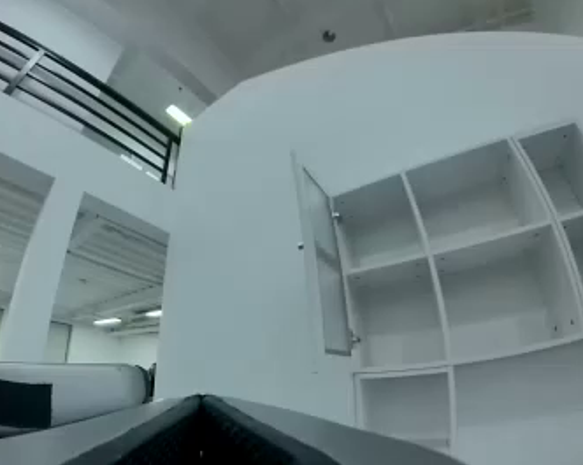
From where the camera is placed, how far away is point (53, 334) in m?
4.030

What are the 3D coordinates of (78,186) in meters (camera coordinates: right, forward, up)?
(-1.287, 1.301, 0.338)

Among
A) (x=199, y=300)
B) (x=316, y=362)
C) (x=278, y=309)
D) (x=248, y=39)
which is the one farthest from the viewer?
(x=248, y=39)

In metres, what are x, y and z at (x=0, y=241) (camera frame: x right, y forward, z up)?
(-2.928, 1.683, 0.032)

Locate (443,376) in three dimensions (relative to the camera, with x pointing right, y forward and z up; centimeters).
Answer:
(54.5, 82.3, -45.7)

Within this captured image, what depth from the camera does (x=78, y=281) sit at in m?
2.859

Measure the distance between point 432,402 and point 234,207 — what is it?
1403 millimetres

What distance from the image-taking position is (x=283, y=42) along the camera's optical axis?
3.260 meters

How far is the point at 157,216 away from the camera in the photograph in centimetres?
182.6

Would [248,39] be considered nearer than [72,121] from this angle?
No

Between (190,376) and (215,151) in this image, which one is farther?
(215,151)

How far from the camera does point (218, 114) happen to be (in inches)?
90.44

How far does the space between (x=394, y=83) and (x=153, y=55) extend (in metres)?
2.633

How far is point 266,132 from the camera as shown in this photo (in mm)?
1805

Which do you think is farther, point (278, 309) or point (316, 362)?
point (278, 309)

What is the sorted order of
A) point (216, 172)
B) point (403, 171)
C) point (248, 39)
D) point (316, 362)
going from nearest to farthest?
point (316, 362) → point (403, 171) → point (216, 172) → point (248, 39)

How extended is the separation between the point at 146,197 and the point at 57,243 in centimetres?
77.5

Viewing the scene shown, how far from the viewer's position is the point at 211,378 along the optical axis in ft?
3.996

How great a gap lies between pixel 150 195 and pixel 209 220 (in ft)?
1.814

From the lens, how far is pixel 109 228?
1985mm

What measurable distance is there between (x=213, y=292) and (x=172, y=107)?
2.910 meters

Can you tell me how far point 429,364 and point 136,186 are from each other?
195.1 cm

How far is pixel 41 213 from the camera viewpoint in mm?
1065
